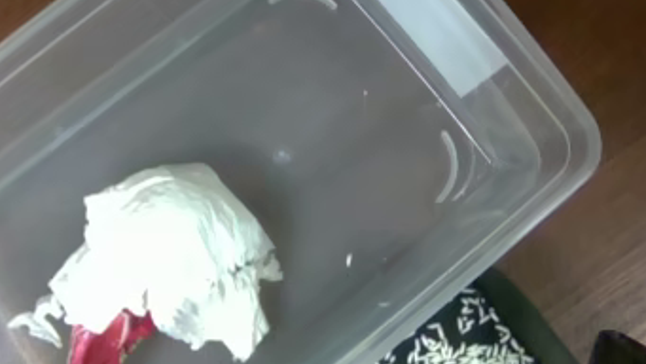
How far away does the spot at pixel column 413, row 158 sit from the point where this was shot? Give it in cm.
33.7 cm.
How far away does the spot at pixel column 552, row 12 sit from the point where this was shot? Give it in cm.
35.1 cm.
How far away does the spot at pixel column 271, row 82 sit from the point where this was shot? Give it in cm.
33.9 cm.
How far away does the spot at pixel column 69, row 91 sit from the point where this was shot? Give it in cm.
30.7 cm.
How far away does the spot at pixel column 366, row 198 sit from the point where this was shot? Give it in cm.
33.5 cm.
